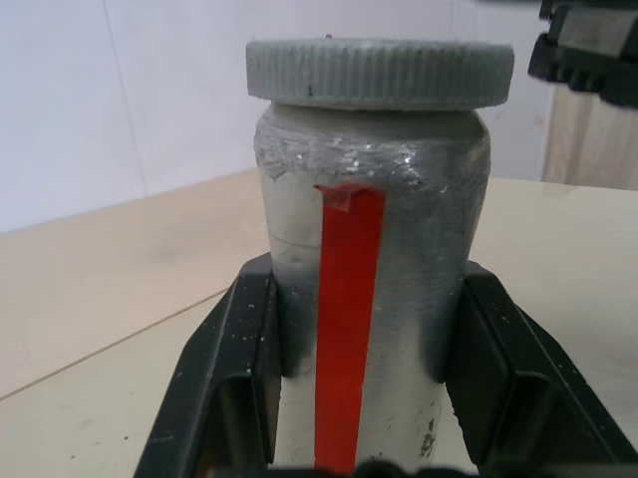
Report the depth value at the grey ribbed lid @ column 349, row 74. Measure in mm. 56
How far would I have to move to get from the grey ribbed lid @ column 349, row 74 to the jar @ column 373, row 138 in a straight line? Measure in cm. 1.0
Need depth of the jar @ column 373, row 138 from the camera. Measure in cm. 5.9
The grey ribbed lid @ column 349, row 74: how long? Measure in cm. 4.3
